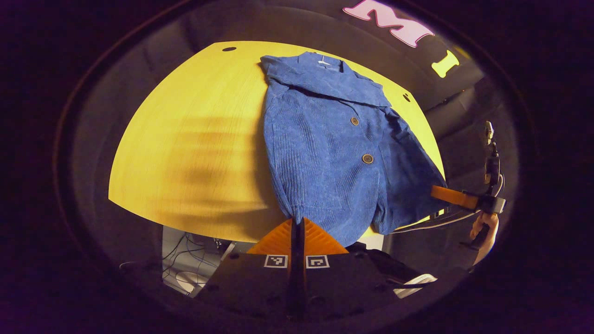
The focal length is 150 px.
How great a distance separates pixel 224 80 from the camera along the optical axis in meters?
0.279

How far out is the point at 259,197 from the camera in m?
0.216

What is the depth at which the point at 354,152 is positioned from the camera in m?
0.277

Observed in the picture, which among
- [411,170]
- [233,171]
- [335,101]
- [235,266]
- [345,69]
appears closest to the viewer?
[235,266]

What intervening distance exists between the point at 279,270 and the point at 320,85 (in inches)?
15.69

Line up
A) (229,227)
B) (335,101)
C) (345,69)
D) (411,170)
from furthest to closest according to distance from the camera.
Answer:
(345,69) → (335,101) → (411,170) → (229,227)

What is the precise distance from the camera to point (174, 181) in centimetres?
18.8

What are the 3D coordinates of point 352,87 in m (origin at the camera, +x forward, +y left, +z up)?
(0.364, -0.167, 0.282)

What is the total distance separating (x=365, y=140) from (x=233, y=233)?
0.329m

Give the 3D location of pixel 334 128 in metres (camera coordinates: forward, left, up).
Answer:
(0.298, -0.079, 0.099)

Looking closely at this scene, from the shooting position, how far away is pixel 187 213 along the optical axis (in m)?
0.178

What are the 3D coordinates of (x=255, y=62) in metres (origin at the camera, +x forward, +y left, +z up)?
(0.329, 0.128, 0.373)

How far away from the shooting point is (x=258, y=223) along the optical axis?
7.98 inches

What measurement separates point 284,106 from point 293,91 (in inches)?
2.68

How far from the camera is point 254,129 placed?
0.253 meters

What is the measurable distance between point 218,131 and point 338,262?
276 millimetres

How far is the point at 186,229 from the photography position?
0.550 feet

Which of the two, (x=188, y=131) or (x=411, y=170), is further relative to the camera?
(x=411, y=170)

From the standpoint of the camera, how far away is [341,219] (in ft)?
0.660

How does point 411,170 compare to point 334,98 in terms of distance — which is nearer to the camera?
point 411,170

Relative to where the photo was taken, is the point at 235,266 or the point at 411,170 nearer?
the point at 235,266

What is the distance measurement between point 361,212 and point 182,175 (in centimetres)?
31.1

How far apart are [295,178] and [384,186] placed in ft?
0.611
